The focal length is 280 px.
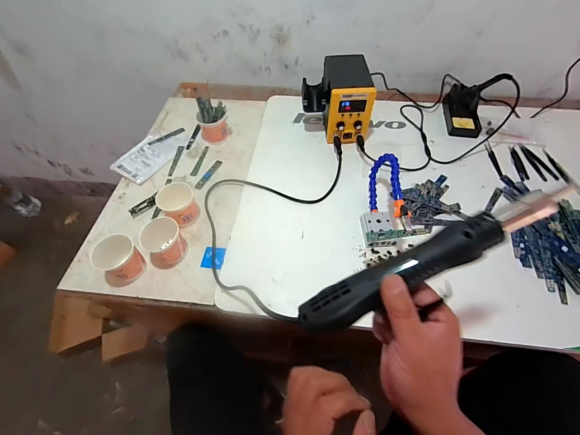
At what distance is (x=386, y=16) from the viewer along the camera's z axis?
0.79 metres

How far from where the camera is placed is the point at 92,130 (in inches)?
45.17

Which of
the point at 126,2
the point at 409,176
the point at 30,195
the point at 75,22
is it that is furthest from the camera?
the point at 30,195

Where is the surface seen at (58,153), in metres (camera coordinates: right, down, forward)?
(-1.037, -0.285, 1.254)

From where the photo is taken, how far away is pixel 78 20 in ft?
2.68

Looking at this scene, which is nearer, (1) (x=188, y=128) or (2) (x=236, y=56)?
(1) (x=188, y=128)

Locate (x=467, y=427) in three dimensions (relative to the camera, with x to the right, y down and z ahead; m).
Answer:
(0.150, 0.178, 0.230)

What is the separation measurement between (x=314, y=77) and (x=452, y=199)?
1.893ft

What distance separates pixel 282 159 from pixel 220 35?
0.41 m

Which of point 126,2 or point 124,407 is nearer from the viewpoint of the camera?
point 126,2

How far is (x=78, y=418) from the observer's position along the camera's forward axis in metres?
0.95

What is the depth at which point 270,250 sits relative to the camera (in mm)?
532

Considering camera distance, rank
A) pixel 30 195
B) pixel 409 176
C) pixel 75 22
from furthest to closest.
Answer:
pixel 30 195, pixel 75 22, pixel 409 176

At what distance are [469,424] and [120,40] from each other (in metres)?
1.10

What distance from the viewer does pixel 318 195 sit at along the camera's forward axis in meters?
0.60

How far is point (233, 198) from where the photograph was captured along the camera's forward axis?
0.60 meters

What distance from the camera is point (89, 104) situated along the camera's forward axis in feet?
3.43

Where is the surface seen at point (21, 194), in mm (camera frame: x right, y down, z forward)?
(-1336, -112, 1385)

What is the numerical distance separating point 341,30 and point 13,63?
1.07 meters

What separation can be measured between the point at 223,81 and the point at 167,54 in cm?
16.8

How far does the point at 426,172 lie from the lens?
63.4 centimetres

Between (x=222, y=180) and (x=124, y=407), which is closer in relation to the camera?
(x=222, y=180)

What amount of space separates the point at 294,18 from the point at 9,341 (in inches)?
63.44
